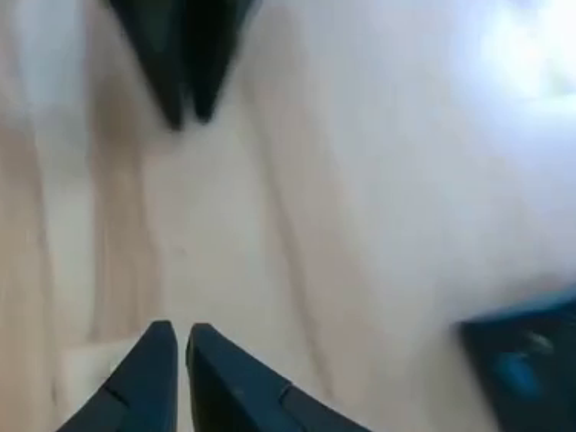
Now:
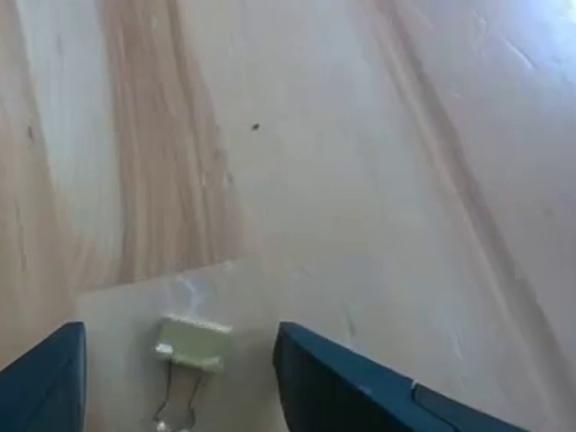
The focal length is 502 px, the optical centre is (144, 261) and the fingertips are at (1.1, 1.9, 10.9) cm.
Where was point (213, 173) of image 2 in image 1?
[153, 279]
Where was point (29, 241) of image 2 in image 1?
[36, 314]
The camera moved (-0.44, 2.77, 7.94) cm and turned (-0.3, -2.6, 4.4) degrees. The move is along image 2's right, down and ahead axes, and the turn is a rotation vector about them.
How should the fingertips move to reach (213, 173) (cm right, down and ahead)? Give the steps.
In image 1: (153, 279)
Lens distortion: small
Corrected for the turn = (153, 279) rotated by (0.3, 2.6, -4.4) degrees = (177, 275)
Disparity in y = 275 − 173 = 102 px
Pixels from centre = 275 − 261 = 14 px
Depth = (focal length × move down − pixels from centre × move ahead) ÷ disparity = (502 × 2.77 − 14 × 7.94) ÷ 102 = (1390.54 − 111.16) ÷ 102 = 1279.38 ÷ 102 = 12.5 cm
Right of the camera = (x − centre x) × depth ÷ focal length = (213 − 144) × 12.5 ÷ 502 = 1.7 cm
Down from the camera = (y − centre y) × depth ÷ focal length = (173 − 261) × 12.5 ÷ 502 = -2.2 cm
Offset = (right, down, depth) − fingertips = (1.7, -2.2, 12.5) − (1.1, 1.9, 10.9) = (0.6, -4.1, 1.6) cm
Would the fingertips close on that exact spot? no
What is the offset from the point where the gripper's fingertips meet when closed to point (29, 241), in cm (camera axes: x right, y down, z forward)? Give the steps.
In image 1: (36, 314)
Lens distortion: small
Corrected for the turn = (36, 314) rotated by (0.3, 2.6, -4.4) degrees = (64, 318)
Disparity in y = 318 − 241 = 77 px
Pixels from centre = 318 − 261 = 57 px
Depth = (focal length × move down − pixels from centre × move ahead) ÷ disparity = (502 × 2.77 − 57 × 7.94) ÷ 77 = (1390.54 − 452.58) ÷ 77 = 937.96 ÷ 77 = 12.2 cm
Right of the camera = (x − centre x) × depth ÷ focal length = (29 − 144) × 12.2 ÷ 502 = -2.8 cm
Down from the camera = (y − centre y) × depth ÷ focal length = (241 − 261) × 12.2 ÷ 502 = -0.5 cm
Offset = (right, down, depth) − fingertips = (-2.8, -0.5, 12.2) − (1.1, 1.9, 10.9) = (-3.9, -2.4, 1.3) cm
Would the fingertips close on that exact spot? no
